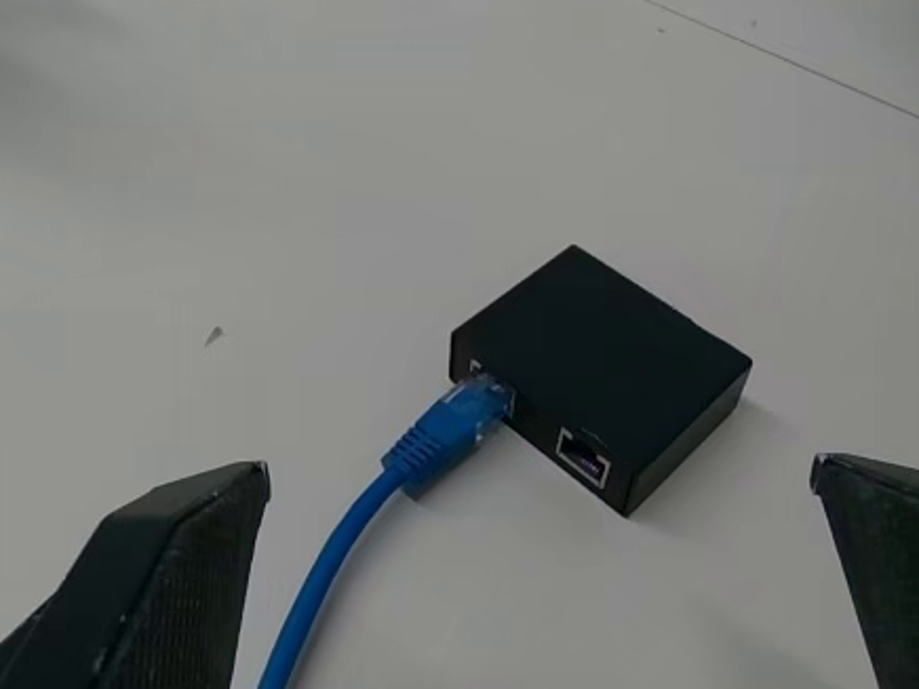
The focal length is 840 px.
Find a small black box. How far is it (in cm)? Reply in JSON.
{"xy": [622, 384], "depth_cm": 18.0}
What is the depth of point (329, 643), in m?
0.156
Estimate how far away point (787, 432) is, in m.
0.196
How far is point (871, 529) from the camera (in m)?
0.091
